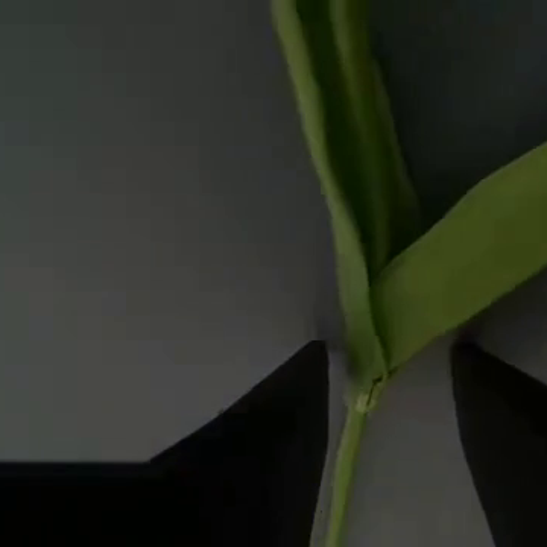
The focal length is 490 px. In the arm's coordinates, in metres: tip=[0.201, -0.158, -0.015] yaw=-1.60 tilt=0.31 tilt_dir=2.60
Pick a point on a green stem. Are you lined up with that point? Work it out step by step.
Green stem: pixel (353, 304)
Going straight down, the gripper lands at: (397, 359)
Error right in the picture ≈ -0.010 m
Error up in the picture ≈ 0.020 m
Picture right, in the arm's axes = (cos(yaw), sin(yaw)) = (cos(-1.60), sin(-1.60)) = (-0.029, -1.000)
Picture up, in the arm's axes = (-sin(yaw), cos(yaw)) = (1.000, -0.029)
Move = error right × picture right + error up × picture up = -0.010 × (-0.029, -1.000) + 0.020 × (1.000, -0.029) = (0.020, 0.009) m
Goal = tip + move = (0.201, -0.158) + (0.020, 0.009) = (0.221, -0.149) m
Distance to move = √(0.020² + 0.009²) = 0.022 m
Lined up (within 0.02 m)? 0.022 ≥ 0.02, so no
